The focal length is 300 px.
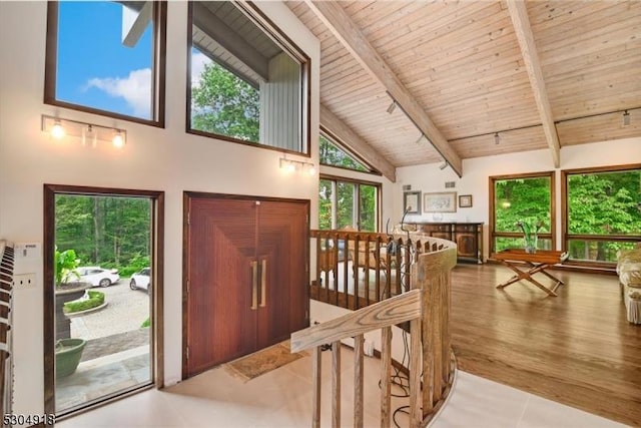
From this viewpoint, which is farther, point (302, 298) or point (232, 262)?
point (302, 298)

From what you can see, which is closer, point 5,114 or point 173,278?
point 5,114

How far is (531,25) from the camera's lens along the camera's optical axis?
158 inches

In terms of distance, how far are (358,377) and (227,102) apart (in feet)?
11.8

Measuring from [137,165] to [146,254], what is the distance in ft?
3.01

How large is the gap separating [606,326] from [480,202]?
4.54 m

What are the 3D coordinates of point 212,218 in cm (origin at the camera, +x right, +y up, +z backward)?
(-128, -5, -358)

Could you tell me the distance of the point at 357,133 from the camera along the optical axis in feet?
24.3

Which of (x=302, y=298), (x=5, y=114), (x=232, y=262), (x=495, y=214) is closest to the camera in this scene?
(x=5, y=114)

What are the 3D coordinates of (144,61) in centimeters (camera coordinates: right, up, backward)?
(-184, 159, -314)

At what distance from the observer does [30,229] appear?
241cm

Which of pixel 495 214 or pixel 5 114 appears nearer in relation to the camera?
pixel 5 114

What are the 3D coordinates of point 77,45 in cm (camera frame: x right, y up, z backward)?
(-221, 153, -273)

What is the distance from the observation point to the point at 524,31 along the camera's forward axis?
12.0 feet

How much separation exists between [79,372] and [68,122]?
229 centimetres

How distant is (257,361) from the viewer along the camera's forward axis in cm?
373

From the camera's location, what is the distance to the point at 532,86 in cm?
455

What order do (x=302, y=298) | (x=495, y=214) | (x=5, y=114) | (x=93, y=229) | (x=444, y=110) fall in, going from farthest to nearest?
1. (x=495, y=214)
2. (x=444, y=110)
3. (x=302, y=298)
4. (x=93, y=229)
5. (x=5, y=114)

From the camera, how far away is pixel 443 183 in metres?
7.93

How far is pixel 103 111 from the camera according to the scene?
281 cm

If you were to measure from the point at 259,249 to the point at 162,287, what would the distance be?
1270 mm

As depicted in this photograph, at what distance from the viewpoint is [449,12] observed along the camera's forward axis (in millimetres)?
4020

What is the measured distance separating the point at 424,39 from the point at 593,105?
323cm
